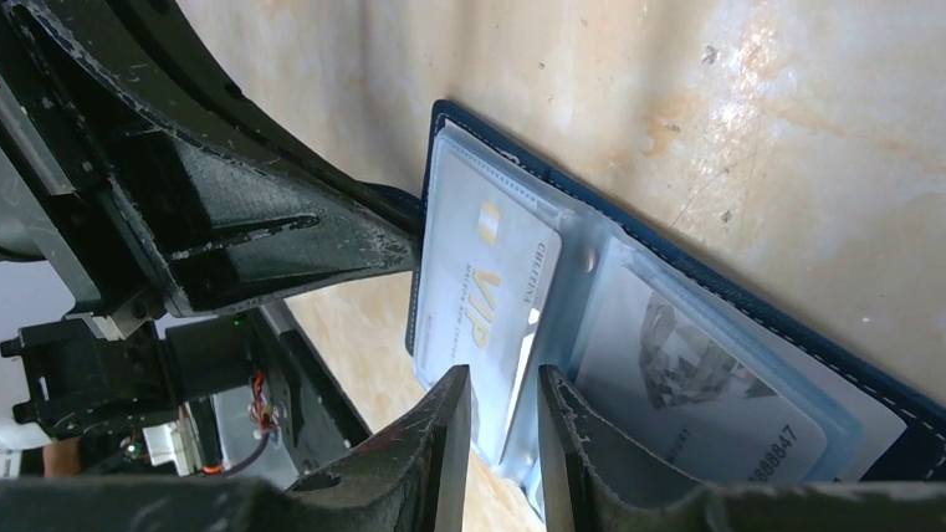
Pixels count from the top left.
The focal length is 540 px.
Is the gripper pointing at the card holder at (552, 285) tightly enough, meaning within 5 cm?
Yes.
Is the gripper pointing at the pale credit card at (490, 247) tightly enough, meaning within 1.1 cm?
No.
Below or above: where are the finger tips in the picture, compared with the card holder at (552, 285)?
Below.
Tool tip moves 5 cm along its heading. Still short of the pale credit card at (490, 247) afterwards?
No.
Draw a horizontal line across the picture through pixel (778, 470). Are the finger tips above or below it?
Above.
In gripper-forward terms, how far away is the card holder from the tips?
0.8 cm.
